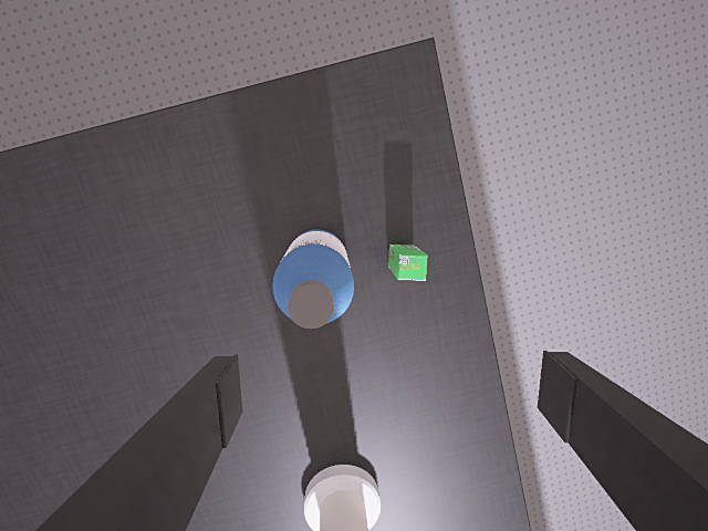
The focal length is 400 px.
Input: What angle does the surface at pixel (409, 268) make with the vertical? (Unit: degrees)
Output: 90
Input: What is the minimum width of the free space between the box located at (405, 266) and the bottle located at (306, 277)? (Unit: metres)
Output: 0.04
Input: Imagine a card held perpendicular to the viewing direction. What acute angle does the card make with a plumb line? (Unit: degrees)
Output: 78
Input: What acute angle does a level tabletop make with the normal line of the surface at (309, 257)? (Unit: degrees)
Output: 29
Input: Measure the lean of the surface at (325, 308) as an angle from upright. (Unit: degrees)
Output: 90
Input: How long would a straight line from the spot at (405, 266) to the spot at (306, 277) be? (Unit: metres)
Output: 0.12
